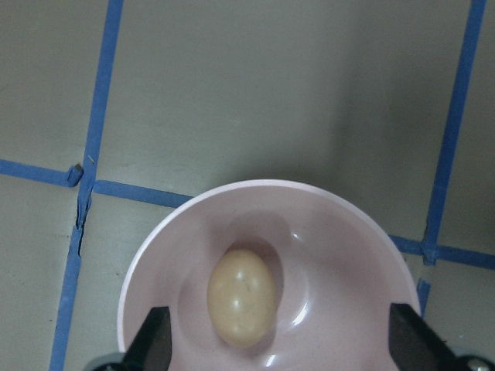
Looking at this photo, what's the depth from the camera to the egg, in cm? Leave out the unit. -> 20.7
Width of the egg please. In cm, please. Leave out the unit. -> 4.0
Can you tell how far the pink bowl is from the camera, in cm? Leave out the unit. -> 22.3
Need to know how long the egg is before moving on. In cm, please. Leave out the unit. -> 5.7
